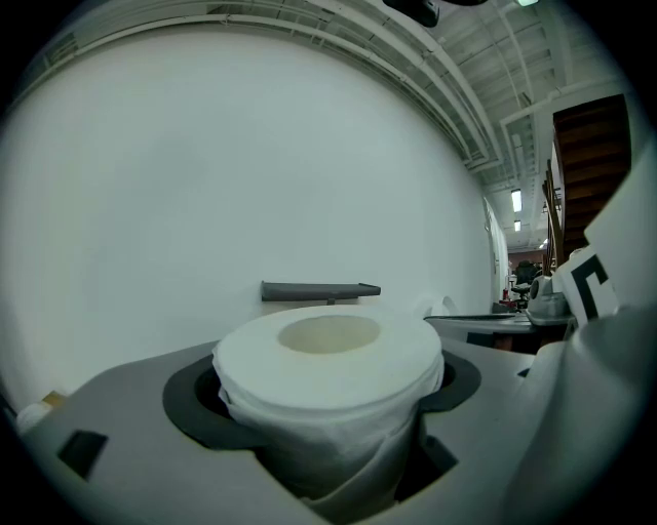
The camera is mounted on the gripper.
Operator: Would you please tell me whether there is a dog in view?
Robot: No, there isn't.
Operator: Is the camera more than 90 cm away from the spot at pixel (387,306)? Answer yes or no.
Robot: No.
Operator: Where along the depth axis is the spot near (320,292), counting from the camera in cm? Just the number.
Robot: 31.1
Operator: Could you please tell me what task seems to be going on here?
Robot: The gripper seems to be handling a roll of white paper.
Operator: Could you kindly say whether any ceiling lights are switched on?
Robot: Yes, some lights are glowing on the ceiling in the background.
